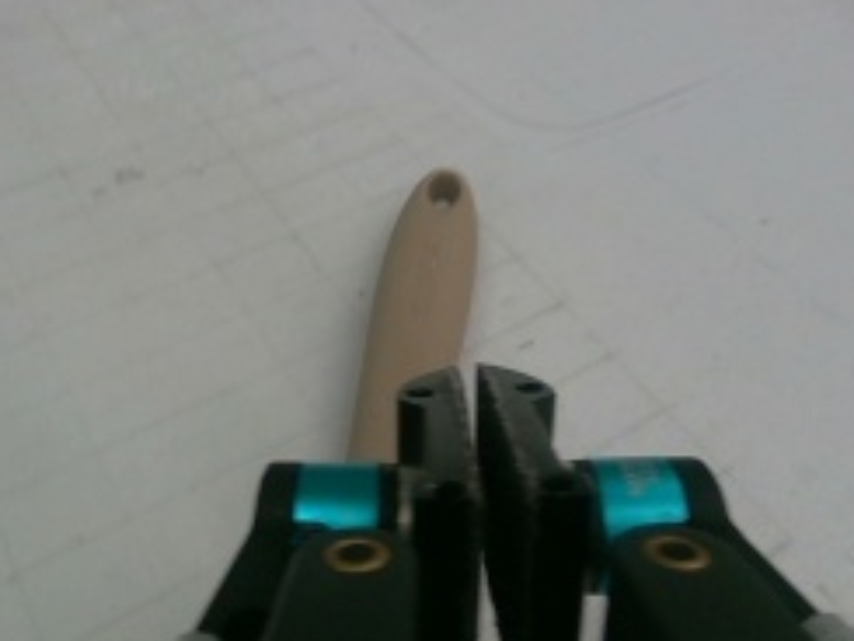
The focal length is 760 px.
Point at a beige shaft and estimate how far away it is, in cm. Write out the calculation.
Location: (423, 294)
Endpoints: (375, 309), (464, 327)
Size in pixels = √((464 - 375)² + (327 - 309)²) = 91 px
Real size ≈ 2.2 cm
Depth = focal length · real size / size in pixels = 760 · 2.2 / 91 = 18.4 cm
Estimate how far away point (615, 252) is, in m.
0.21
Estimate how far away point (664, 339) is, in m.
0.19
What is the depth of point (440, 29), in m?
0.27
